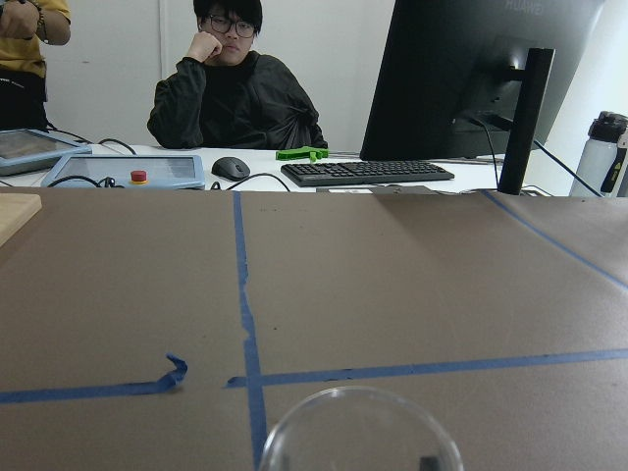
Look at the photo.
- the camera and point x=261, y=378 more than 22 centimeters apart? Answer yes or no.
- Yes
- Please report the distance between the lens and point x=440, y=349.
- About 35.7 centimeters
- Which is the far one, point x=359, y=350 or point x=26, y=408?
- Point x=359, y=350
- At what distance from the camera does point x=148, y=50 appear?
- About 226.6 centimeters
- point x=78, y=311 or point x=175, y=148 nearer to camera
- Point x=78, y=311
